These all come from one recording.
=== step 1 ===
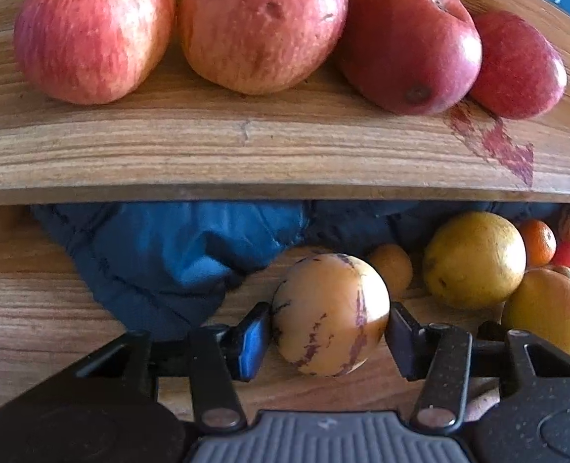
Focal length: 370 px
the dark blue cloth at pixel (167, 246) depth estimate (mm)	137
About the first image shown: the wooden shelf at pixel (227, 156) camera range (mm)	128
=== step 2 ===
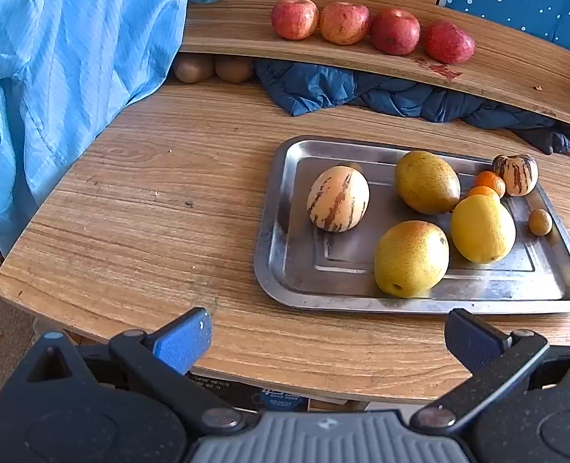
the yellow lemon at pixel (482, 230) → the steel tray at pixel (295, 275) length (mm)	152
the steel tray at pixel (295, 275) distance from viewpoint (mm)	280
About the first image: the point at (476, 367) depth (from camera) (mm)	89
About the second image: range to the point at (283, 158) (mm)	351
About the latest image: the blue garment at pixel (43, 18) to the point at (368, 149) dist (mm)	367
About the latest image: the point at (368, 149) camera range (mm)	371
